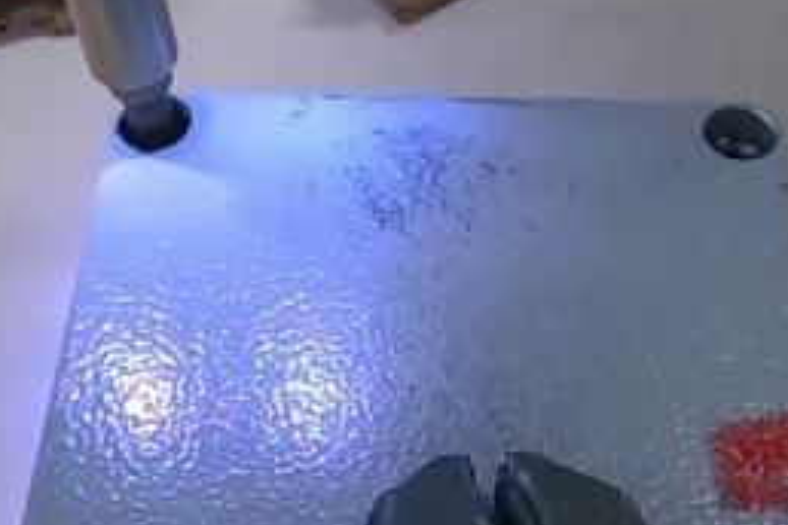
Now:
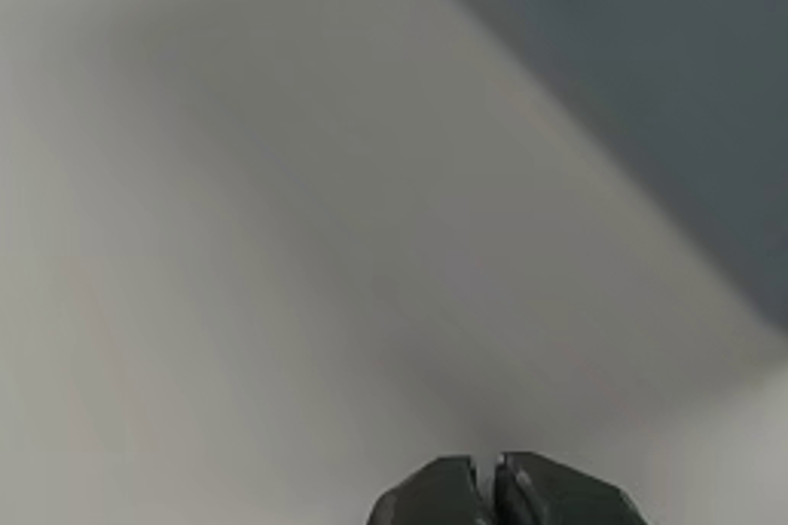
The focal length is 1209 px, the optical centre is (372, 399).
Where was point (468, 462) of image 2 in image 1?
on the gripper
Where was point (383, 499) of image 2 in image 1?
on the gripper
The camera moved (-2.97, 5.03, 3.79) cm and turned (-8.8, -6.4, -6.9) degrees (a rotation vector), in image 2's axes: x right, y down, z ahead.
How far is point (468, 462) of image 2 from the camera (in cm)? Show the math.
In image 1: it moves with the camera, so can't triangulate
Estimated depth ≈ 9.5 cm
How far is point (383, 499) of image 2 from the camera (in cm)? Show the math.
In image 1: it moves with the camera, so can't triangulate
Estimated depth ≈ 8.5 cm
